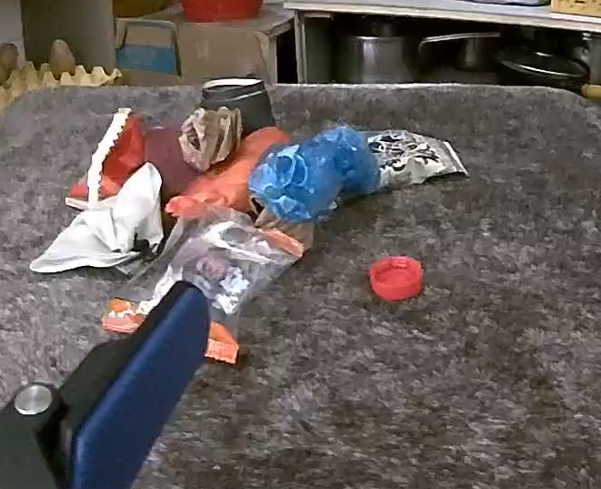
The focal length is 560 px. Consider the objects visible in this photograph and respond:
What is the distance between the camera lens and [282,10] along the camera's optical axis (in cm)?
105.3

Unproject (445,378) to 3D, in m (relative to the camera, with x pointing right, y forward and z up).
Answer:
(0.069, 0.271, -0.069)

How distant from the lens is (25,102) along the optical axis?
0.667 m

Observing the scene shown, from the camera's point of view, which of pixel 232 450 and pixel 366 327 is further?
pixel 366 327

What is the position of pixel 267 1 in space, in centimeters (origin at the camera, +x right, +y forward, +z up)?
(-8.4, 110.2, 50.0)

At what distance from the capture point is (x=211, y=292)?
0.324 meters

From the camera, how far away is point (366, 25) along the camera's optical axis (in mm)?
1070

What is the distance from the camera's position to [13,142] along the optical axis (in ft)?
1.848

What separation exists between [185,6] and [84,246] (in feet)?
2.548

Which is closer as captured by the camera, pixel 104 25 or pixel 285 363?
pixel 285 363

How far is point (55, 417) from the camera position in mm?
81

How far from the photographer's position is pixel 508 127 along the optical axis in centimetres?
53.4

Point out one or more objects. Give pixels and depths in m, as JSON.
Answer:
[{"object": "scrunched blue plastic bag", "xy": [309, 171], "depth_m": 0.329}, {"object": "printed black-and-white foil pouch", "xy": [418, 157], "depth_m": 0.440}, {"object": "small red bottle cap", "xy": [397, 276], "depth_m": 0.332}, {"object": "dark cup", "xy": [238, 98], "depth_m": 0.457}]

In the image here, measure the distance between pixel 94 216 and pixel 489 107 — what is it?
426 mm

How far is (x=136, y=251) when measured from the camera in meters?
0.361

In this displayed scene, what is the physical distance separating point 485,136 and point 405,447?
37.7cm

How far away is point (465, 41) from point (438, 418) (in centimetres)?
112.3

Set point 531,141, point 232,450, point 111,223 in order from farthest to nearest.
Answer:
point 531,141
point 111,223
point 232,450
